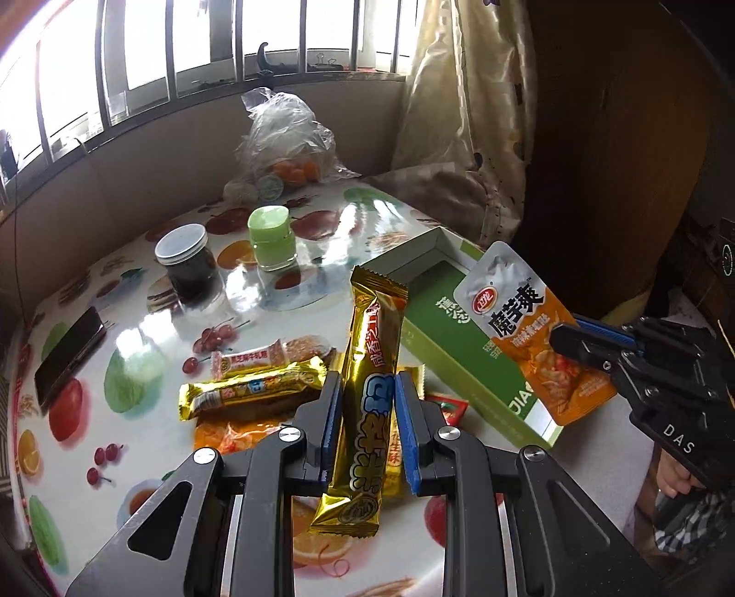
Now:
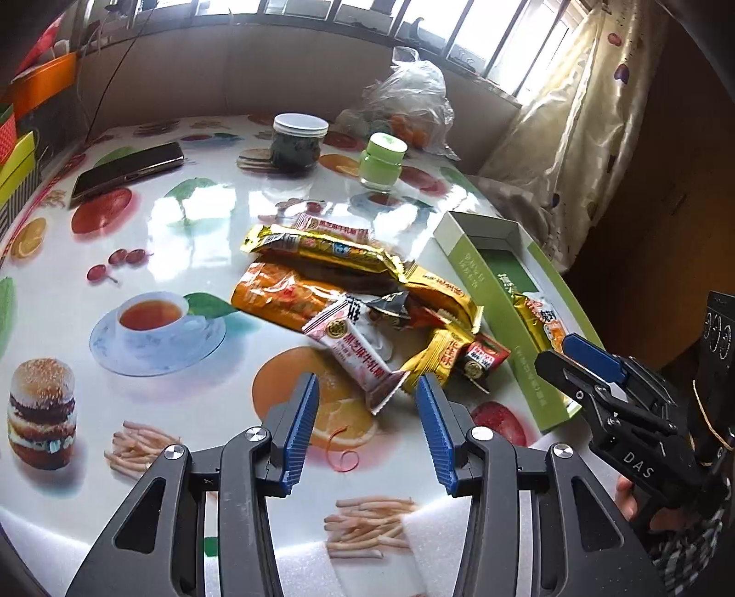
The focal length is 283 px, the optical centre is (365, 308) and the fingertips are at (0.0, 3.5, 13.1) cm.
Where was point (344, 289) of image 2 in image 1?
[278, 418]
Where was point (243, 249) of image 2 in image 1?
[182, 418]
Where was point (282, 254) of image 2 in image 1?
[212, 411]
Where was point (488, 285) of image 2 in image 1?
[420, 341]
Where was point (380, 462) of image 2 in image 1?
[368, 559]
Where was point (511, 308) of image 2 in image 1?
[454, 357]
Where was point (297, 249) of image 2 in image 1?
[221, 402]
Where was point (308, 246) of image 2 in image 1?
[228, 397]
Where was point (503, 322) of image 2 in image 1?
[451, 374]
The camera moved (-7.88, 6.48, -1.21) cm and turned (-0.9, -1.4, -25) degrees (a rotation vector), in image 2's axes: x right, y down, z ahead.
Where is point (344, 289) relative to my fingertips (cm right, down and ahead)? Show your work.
Match in image 1: (278, 418)
Lens distortion: too large to triangulate
Estimated depth ~ 22.5 cm
Right of the camera = (x - centre x) * depth / focal length = (344 - 365) * 22.5 / 283 = -1.7 cm
Down from the camera = (y - centre y) * depth / focal length = (289 - 308) * 22.5 / 283 = -1.5 cm
Offset = (right, down, depth) - fingertips = (-1.7, -1.5, 22.5) - (0.0, 3.5, 13.1) = (-1.7, -5.0, 9.4) cm
Would the fingertips close on that exact spot? no
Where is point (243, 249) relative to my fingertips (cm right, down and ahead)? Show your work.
Match in image 1: (182, 418)
Lens distortion: too large to triangulate
Estimated depth ~ 21.0 cm
Right of the camera ~ -9.8 cm
Down from the camera ~ -4.7 cm
Offset = (right, down, depth) - fingertips = (-9.8, -4.7, 21.0) - (0.0, 3.5, 13.1) = (-9.8, -8.2, 7.9) cm
Would the fingertips close on that exact spot? no
